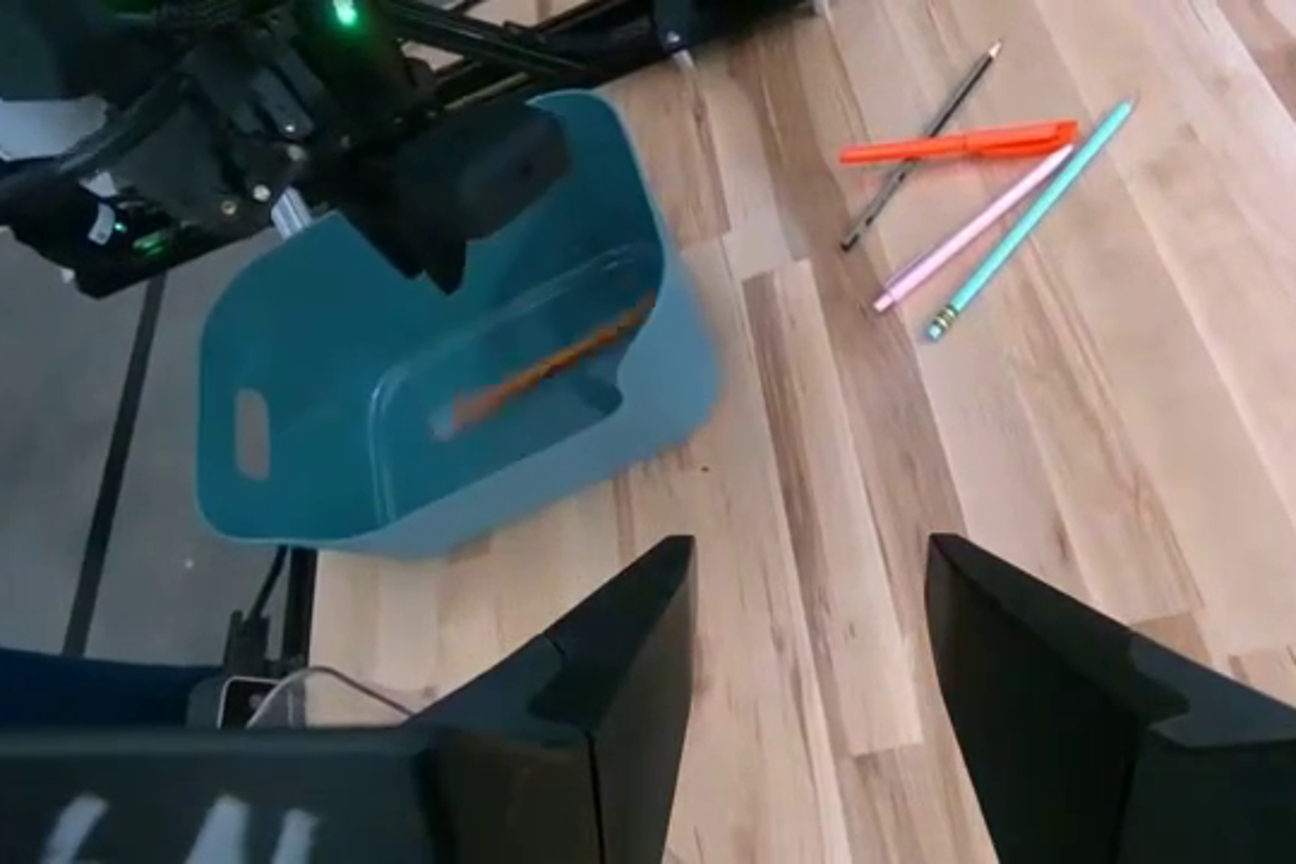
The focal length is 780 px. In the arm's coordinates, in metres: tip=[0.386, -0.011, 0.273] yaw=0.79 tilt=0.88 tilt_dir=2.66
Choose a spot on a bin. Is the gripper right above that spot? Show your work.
Bin: at (661, 373)
Spot straight below the gripper: (980, 742)
Error right in the image ≈ -0.122 m
Error up in the image ≈ 0.162 m
Image right, in the arm's axes = (cos(yaw), sin(yaw)) = (cos(0.79), sin(0.79)) = (0.704, 0.710)
Image up, in the arm's axes = (-sin(yaw), cos(yaw)) = (-0.710, 0.704)
Move = error right × image right + error up × image up = -0.122 × (0.704, 0.710) + 0.162 × (-0.710, 0.704) = (-0.201, 0.027) m
Target = tip + move = (0.386, -0.011) + (-0.201, 0.027) = (0.185, 0.016) m
Length of the move = √((-0.201)² + 0.027²) = 0.203 m
Lined up (within 0.02 m)? 0.203 ≥ 0.02, so no
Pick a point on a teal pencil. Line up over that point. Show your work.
Teal pencil: at (1038, 212)
Spot straight below the gripper: (980, 742)
Error right in the image ≈ 0.067 m
Error up in the image ≈ 0.275 m
Image right, in the arm's axes = (cos(yaw), sin(yaw)) = (cos(0.79), sin(0.79)) = (0.704, 0.710)
Image up, in the arm's axes = (-sin(yaw), cos(yaw)) = (-0.710, 0.704)
Move = error right × image right + error up × image up = 0.067 × (0.704, 0.710) + 0.275 × (-0.710, 0.704) = (-0.148, 0.241) m
Target = tip + move = (0.386, -0.011) + (-0.148, 0.241) = (0.238, 0.230) m
Length of the move = √((-0.148)² + 0.241²) = 0.283 m
Lined up already (within 0.02 m)? 0.283 ≥ 0.02, so no
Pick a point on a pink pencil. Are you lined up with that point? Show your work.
Pink pencil: at (970, 234)
Spot straight below the gripper: (980, 742)
Error right in the image ≈ 0.030 m
Error up in the image ≈ 0.269 m
Image right, in the arm's axes = (cos(yaw), sin(yaw)) = (cos(0.79), sin(0.79)) = (0.704, 0.710)
Image up, in the arm's axes = (-sin(yaw), cos(yaw)) = (-0.710, 0.704)
Move = error right × image right + error up × image up = 0.030 × (0.704, 0.710) + 0.269 × (-0.710, 0.704) = (-0.170, 0.211) m
Target = tip + move = (0.386, -0.011) + (-0.170, 0.211) = (0.216, 0.200) m
Length of the move = √((-0.170)² + 0.211²) = 0.271 m
Lined up (within 0.02 m)? 0.271 ≥ 0.02, so no
